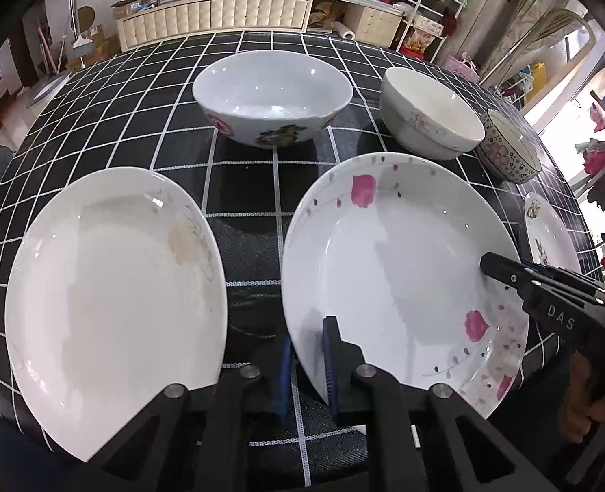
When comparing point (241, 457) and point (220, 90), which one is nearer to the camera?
point (241, 457)

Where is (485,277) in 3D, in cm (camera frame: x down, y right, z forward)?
(2.2, 14.2, 15.4)

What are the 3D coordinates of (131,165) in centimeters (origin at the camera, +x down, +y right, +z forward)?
(-6.8, -14.0, 16.2)

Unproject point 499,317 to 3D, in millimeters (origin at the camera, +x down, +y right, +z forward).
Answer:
(53, 152, 141)

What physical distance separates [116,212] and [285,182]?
11.7cm

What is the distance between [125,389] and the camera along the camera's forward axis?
0.092 meters

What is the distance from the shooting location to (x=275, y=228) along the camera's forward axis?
0.158m

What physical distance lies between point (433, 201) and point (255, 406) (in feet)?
0.571

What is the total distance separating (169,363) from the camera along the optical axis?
10.7 cm

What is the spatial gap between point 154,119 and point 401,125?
228 millimetres

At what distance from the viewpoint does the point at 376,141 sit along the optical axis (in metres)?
0.211

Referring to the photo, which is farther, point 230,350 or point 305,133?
point 305,133

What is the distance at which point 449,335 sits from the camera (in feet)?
0.461

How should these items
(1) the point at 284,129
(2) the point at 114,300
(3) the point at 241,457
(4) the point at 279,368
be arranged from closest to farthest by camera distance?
1. (3) the point at 241,457
2. (4) the point at 279,368
3. (2) the point at 114,300
4. (1) the point at 284,129

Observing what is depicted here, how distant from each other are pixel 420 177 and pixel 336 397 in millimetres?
155

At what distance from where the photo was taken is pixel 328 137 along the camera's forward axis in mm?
201

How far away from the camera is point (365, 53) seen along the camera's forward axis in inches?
12.77

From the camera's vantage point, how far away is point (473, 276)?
157 mm

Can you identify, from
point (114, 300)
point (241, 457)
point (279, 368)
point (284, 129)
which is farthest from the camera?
point (284, 129)

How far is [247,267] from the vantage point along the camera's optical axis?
14.5 centimetres

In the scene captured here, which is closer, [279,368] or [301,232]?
[279,368]

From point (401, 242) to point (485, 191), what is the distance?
16.2cm

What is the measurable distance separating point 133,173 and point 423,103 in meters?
0.275
